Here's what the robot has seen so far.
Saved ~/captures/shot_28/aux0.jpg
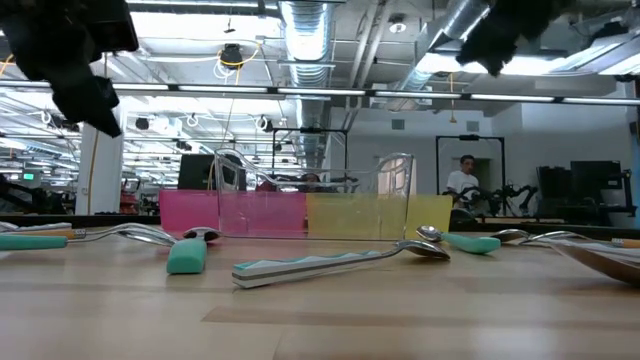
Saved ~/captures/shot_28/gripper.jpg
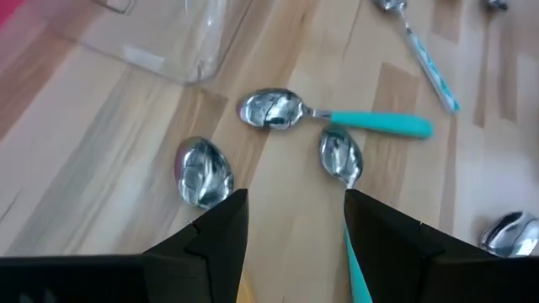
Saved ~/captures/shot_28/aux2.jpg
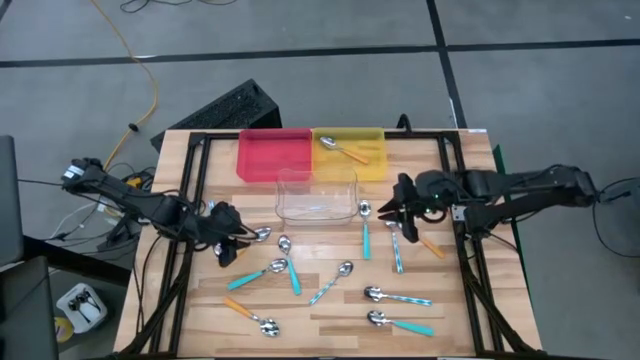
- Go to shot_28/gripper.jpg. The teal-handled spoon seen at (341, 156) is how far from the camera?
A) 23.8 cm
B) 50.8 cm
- A) 23.8 cm
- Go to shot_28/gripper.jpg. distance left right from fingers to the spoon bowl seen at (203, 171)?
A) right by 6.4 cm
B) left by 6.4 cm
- B) left by 6.4 cm
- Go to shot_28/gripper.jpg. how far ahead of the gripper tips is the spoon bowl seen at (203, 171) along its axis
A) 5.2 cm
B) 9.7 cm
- B) 9.7 cm
